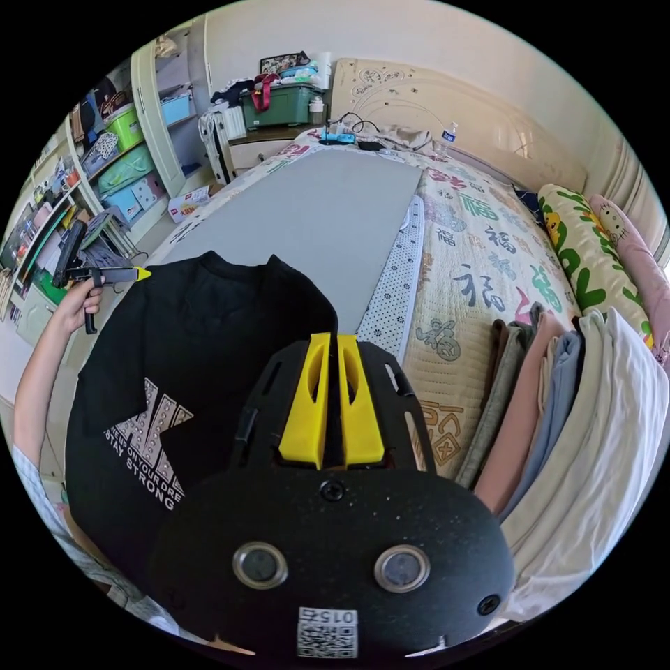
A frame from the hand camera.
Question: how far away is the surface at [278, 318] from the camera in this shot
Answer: 10.5 inches

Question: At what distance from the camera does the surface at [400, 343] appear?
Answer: 10.7 inches

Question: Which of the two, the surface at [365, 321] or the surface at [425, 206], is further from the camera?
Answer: the surface at [425, 206]

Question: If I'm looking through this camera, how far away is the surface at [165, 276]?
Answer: 11.9 inches

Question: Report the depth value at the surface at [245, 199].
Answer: 17.2 inches

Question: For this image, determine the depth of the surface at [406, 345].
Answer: 10.7 inches

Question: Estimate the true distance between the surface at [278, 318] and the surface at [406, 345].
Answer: 7.2 inches

